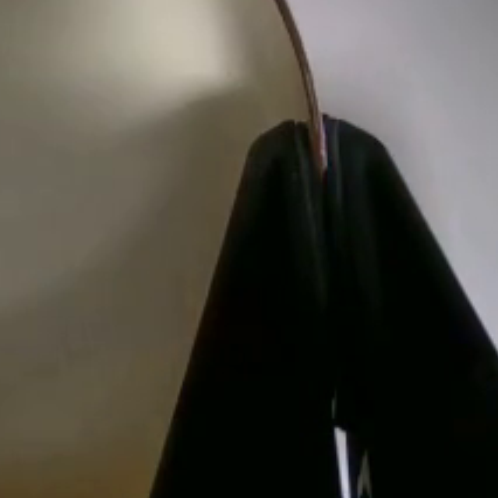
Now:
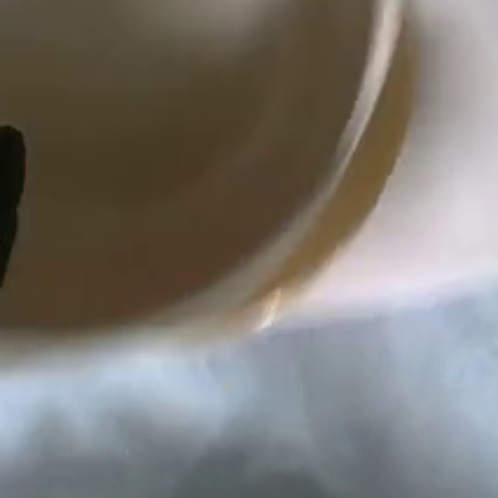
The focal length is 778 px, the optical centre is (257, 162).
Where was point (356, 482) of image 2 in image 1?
out of view
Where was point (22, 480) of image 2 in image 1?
out of view
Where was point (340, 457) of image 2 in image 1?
out of view
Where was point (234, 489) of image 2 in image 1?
out of view
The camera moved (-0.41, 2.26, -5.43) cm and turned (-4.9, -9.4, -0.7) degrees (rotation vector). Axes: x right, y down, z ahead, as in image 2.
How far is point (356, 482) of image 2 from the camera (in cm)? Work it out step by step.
Same point in image 1: out of view, so can't triangulate
Depth by eye ≈ 61.8 cm
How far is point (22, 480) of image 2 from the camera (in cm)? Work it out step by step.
Same point in image 1: out of view, so can't triangulate
Depth by eye ≈ 68.8 cm
